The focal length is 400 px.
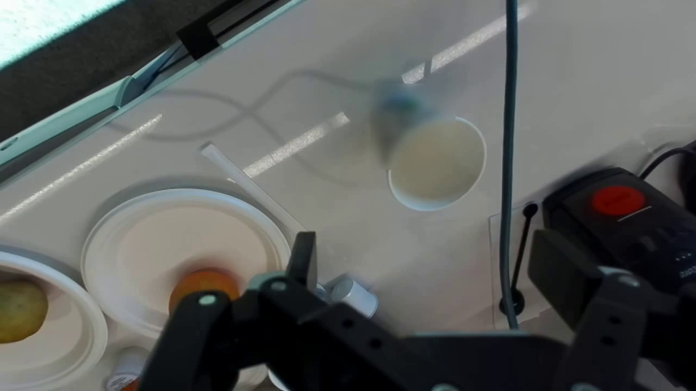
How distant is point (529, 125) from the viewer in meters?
0.48

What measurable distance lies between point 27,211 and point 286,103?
0.905 ft

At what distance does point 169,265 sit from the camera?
17.94 inches

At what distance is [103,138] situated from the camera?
37.7 cm

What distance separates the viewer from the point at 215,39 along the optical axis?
461 millimetres

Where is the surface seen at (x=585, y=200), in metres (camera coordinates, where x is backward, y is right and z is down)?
(-0.490, 0.289, 0.003)

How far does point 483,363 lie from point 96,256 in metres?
0.45

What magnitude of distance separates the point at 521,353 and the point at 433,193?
27.4 cm

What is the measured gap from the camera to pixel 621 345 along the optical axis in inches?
3.28

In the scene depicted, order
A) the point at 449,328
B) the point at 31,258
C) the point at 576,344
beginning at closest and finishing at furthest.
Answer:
1. the point at 576,344
2. the point at 31,258
3. the point at 449,328

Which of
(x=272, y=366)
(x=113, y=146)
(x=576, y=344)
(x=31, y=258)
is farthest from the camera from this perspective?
(x=31, y=258)

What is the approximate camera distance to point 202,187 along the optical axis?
0.42 metres

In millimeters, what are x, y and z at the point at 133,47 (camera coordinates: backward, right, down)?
(-1114, -605, -421)

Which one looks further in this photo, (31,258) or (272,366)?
(31,258)

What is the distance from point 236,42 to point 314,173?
6.12 inches

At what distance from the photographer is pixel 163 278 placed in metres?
0.46

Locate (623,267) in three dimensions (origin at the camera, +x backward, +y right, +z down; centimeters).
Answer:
(-42.5, 29.1, 7.4)

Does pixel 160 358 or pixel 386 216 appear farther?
pixel 386 216

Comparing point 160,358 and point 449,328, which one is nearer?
point 160,358

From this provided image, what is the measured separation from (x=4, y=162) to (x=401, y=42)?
0.41 meters

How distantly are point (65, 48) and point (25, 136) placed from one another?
836 millimetres

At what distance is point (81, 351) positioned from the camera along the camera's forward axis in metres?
0.48

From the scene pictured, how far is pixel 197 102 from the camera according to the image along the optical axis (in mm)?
380
